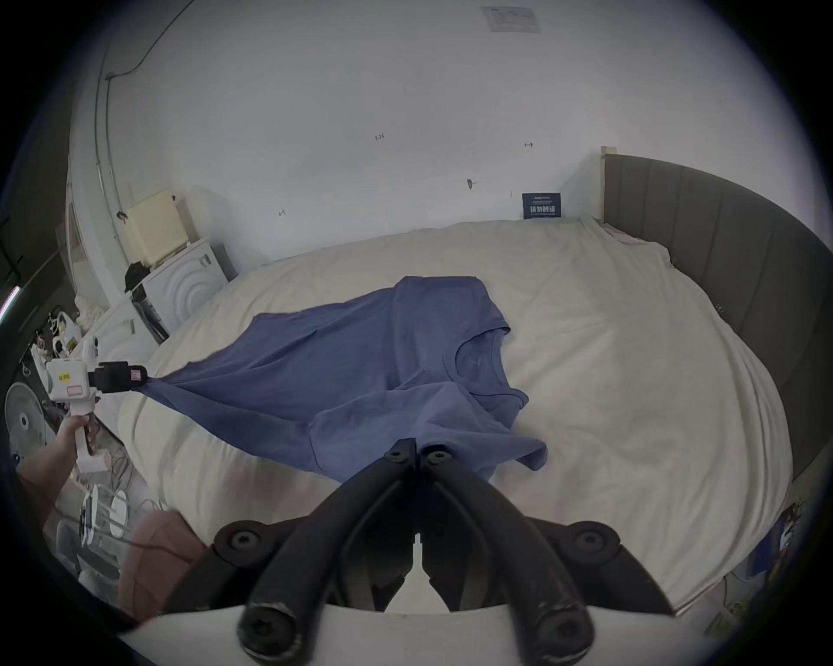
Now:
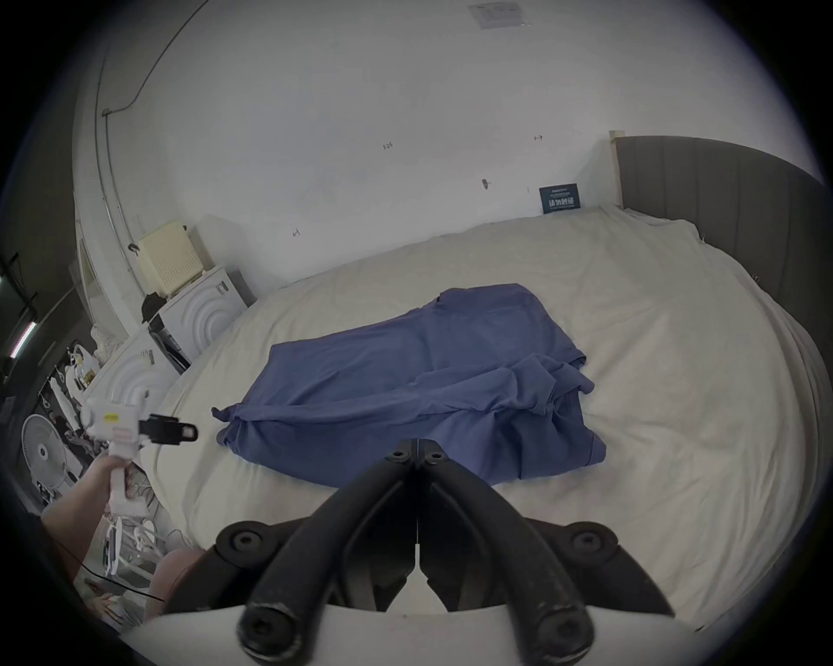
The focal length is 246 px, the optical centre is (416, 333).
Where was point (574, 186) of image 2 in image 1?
[558, 195]
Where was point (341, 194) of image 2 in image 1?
[329, 179]
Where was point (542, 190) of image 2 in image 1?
[524, 196]
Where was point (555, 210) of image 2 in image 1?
[535, 216]
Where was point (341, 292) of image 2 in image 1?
[318, 276]
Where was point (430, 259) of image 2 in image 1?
[405, 252]
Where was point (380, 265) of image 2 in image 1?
[358, 252]
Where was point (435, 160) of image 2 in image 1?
[424, 155]
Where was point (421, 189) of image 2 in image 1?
[407, 182]
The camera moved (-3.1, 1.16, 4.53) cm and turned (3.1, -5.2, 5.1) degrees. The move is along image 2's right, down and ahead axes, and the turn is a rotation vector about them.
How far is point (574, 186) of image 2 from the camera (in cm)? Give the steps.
Match in image 1: (558, 195)
Lens distortion: too large to triangulate
Depth ≈ 77.4 cm
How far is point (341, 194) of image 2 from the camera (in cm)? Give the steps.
Match in image 1: (329, 179)
Lens distortion: too large to triangulate
Depth ≈ 98.2 cm
